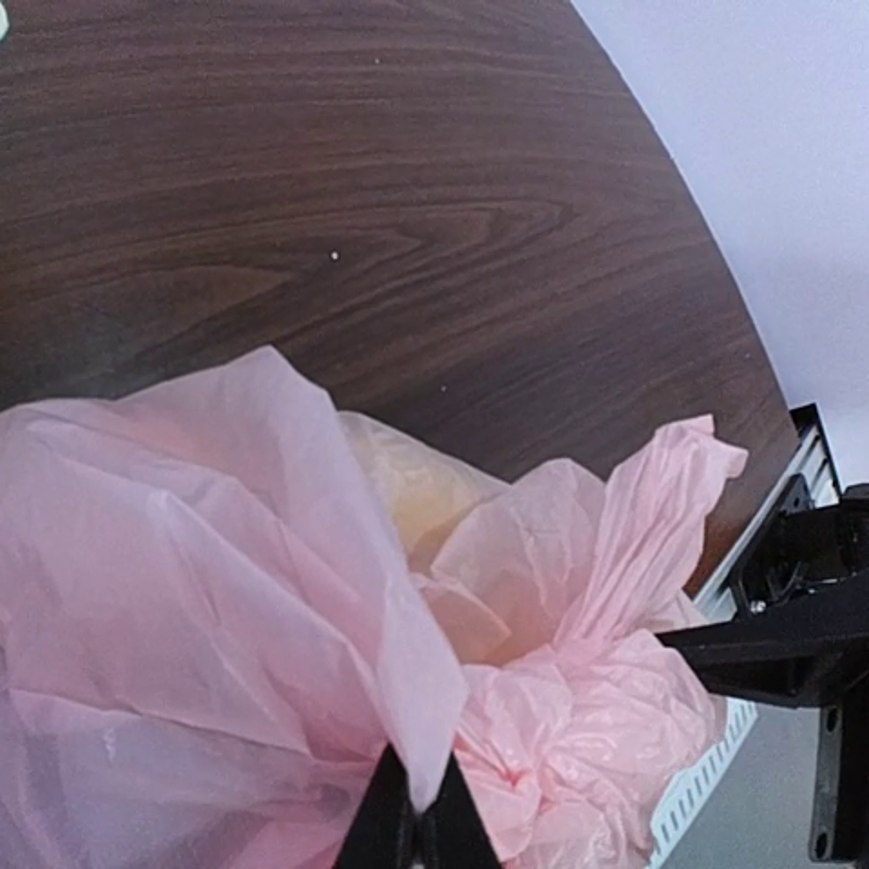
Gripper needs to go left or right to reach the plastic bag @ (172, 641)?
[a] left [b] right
a
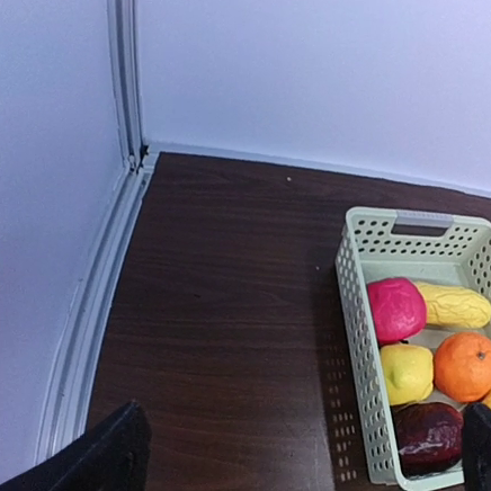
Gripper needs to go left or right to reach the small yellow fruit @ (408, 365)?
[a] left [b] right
b
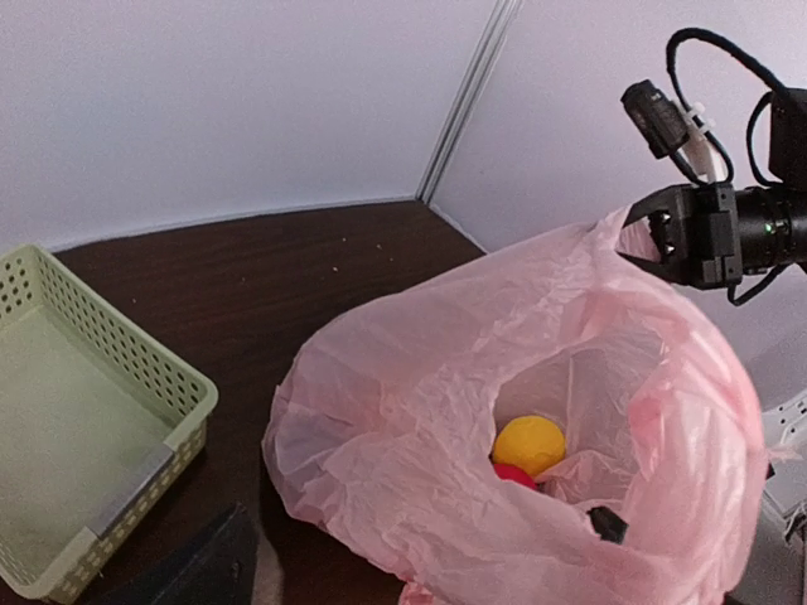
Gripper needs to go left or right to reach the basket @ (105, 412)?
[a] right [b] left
b
